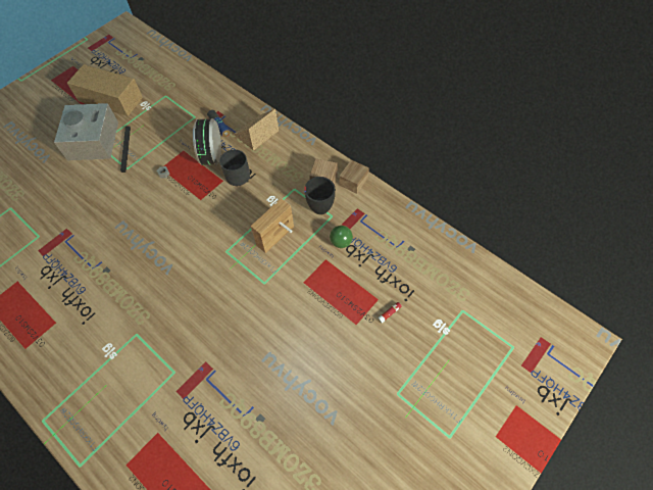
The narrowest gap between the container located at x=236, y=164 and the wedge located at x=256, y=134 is 4.2 cm.
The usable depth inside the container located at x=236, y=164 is 4.0 cm.
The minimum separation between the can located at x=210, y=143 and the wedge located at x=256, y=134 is 3.3 cm.
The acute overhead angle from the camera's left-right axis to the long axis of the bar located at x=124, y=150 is 83°.
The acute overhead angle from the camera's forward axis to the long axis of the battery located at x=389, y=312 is 53°.
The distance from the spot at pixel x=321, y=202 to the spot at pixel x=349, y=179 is 8.5 cm.
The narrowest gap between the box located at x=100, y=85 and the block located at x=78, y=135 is 2.1 cm.
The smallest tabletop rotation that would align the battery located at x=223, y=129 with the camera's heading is 32°.
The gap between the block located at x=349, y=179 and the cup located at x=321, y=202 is 3.3 cm.
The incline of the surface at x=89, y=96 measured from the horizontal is 90°.
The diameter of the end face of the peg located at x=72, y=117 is 3.8 cm.
